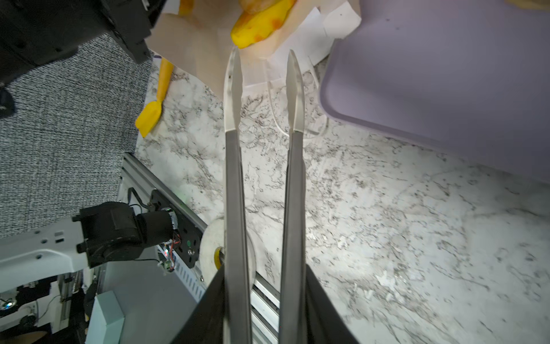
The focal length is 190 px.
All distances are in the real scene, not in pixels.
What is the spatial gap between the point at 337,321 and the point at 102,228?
358 mm

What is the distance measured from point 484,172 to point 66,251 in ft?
1.557

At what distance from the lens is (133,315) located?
1.678 ft

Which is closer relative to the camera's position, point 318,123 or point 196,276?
point 318,123

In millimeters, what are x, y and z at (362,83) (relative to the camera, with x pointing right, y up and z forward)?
(106, 85, 215)

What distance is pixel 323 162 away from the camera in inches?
9.44

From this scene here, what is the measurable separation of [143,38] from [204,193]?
0.261 metres

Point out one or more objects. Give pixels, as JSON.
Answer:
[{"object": "cord handle", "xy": [278, 122]}]

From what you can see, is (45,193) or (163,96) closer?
(163,96)

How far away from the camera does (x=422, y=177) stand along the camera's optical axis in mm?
184

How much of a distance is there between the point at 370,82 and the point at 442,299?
0.678ft

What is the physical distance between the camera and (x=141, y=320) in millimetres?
486

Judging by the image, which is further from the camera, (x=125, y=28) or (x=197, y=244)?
(x=197, y=244)

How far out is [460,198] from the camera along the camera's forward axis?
16.9cm

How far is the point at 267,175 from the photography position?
0.285 meters

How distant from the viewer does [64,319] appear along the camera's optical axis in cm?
89.5

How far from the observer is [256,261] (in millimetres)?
292

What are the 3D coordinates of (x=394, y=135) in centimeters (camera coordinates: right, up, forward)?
(12.7, 2.8, 19.1)
